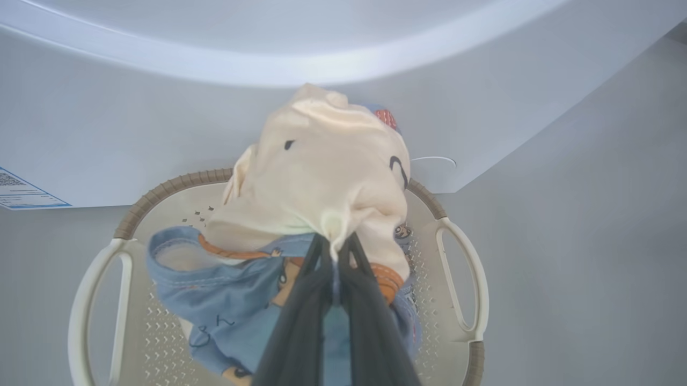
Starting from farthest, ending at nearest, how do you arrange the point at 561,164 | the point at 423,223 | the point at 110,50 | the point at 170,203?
the point at 561,164
the point at 423,223
the point at 170,203
the point at 110,50

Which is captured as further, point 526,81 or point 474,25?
point 526,81

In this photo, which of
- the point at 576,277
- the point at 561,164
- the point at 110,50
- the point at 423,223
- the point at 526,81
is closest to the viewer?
the point at 110,50

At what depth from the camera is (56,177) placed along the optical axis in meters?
0.246

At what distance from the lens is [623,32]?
167 millimetres

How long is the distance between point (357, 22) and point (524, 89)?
14.8 cm

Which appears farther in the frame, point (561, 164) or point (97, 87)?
point (561, 164)

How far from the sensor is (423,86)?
0.200m

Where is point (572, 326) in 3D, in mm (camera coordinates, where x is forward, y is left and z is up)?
(391, -349, -184)

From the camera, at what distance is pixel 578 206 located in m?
0.486

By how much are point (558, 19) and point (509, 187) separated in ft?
1.213

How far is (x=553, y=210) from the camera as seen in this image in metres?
0.473

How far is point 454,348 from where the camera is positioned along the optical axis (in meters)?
0.254

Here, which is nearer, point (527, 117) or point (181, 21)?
point (181, 21)

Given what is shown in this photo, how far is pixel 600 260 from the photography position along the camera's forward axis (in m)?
0.447

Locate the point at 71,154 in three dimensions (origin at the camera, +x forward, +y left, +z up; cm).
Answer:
(21.9, 24.0, 4.6)

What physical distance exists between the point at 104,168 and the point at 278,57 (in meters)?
0.207

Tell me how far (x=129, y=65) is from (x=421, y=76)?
194mm

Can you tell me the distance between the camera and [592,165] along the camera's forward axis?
53.7 centimetres

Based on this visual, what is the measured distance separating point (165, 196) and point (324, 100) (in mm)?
198

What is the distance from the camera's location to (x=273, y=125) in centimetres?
13.5

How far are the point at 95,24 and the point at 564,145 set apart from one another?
733mm

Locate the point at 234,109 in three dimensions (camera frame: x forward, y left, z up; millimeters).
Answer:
(198, 84, 75)
